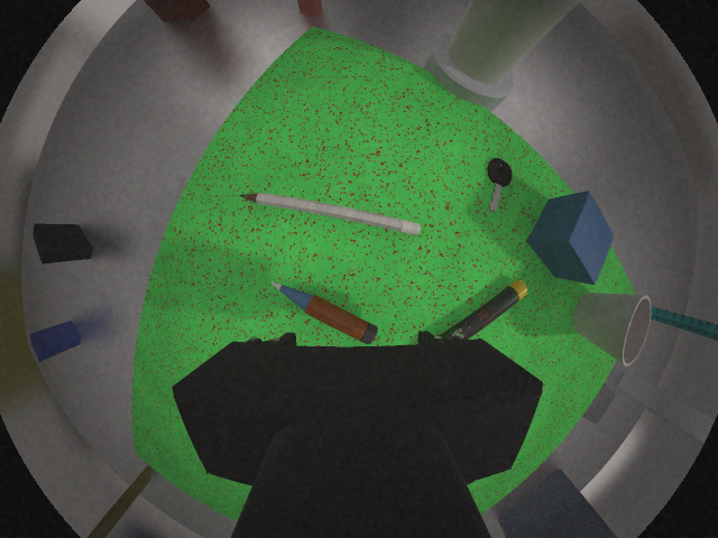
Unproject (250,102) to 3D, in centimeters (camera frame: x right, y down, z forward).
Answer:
(-10.1, -15.5, 17.1)

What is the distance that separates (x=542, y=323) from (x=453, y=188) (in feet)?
0.542

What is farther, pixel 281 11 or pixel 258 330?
pixel 281 11

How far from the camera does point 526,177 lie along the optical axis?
17.9 cm

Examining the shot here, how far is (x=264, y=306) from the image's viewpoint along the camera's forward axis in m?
0.189

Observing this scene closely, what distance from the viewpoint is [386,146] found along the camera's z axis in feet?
0.581

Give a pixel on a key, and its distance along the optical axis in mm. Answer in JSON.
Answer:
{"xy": [498, 179], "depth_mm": 177}

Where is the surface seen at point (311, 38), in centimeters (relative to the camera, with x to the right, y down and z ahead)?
(-4.9, -23.7, 16.3)

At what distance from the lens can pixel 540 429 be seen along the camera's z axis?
209mm

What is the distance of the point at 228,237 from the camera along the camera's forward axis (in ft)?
0.601

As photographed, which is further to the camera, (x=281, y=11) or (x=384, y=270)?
(x=281, y=11)

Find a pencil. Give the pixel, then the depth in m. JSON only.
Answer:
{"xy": [336, 212], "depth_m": 0.173}

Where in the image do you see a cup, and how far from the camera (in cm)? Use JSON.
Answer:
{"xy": [611, 323], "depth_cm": 13.2}

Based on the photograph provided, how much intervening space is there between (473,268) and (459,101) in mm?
156

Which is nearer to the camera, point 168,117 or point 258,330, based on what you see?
point 258,330

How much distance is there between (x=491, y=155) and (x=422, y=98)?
8.1 centimetres

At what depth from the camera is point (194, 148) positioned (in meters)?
0.876

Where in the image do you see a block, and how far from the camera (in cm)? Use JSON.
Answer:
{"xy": [572, 238], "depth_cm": 12.9}

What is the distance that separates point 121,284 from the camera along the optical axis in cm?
93.6

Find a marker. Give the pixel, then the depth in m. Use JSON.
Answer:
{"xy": [488, 312], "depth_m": 0.175}

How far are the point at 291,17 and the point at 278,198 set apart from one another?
1.564 meters

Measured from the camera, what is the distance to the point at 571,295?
191mm
